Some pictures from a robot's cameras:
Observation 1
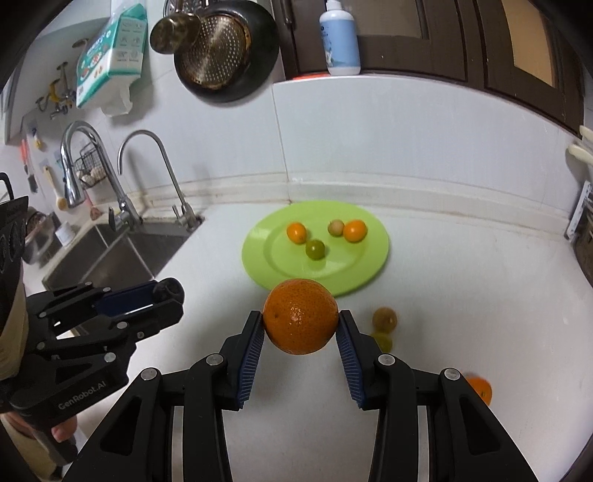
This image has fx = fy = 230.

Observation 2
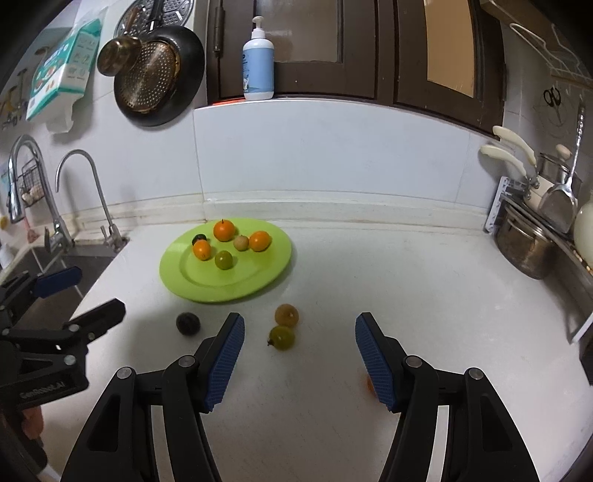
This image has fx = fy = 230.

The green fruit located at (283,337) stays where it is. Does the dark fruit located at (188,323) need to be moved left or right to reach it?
Right.
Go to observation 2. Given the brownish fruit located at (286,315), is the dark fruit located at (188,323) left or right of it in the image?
Left.
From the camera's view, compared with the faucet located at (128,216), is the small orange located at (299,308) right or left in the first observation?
Right.
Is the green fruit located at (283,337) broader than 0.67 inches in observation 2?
Yes.
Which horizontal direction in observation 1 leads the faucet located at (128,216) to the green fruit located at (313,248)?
Right.
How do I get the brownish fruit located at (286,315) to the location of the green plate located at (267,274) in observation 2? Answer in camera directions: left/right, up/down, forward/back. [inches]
1.2 inches to the left, 1.6 inches up, 2.5 inches forward.
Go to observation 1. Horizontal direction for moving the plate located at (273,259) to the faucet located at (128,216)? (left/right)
Left.
